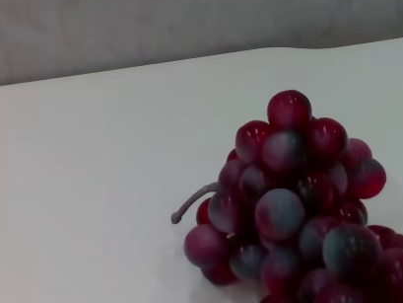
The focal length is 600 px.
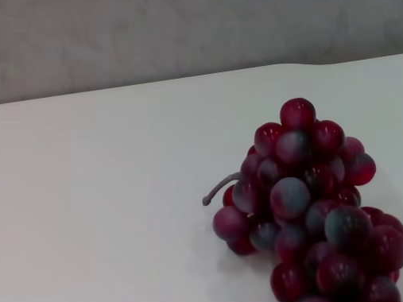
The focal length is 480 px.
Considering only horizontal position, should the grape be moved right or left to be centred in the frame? left
